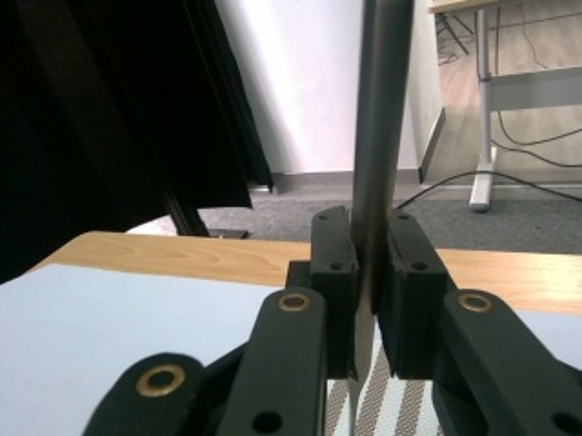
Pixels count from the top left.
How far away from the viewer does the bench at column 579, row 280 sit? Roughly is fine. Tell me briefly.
The bench at column 579, row 280 has a depth from the camera of 0.3m.
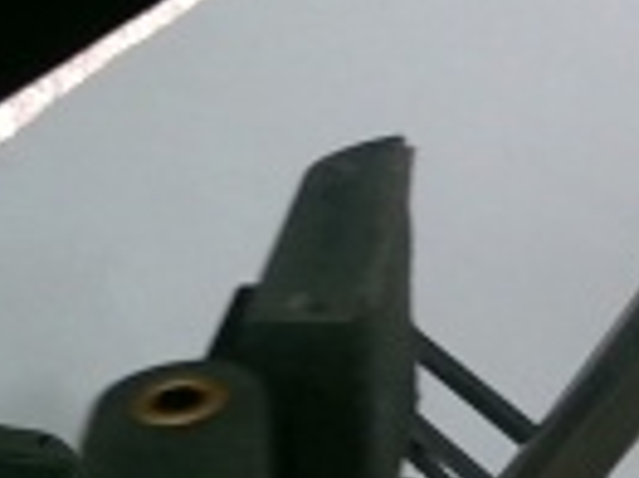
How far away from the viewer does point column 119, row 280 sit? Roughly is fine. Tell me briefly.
Point column 119, row 280 has a depth from the camera of 0.4m.
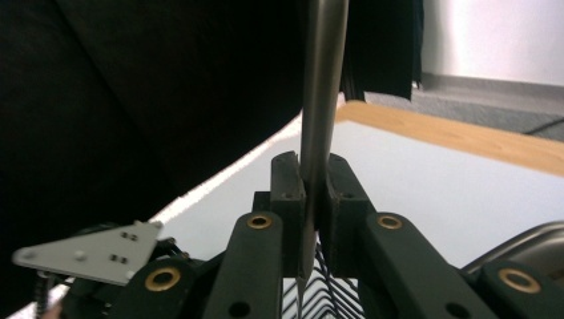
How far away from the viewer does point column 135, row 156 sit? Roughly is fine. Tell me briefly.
Point column 135, row 156 has a depth from the camera of 1.1m.
